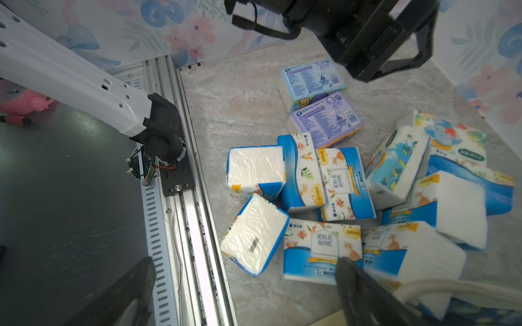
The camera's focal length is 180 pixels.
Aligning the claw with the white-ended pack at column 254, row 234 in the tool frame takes 0.005m to the right and 0.110m down.
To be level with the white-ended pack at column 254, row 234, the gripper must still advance 0.125m.
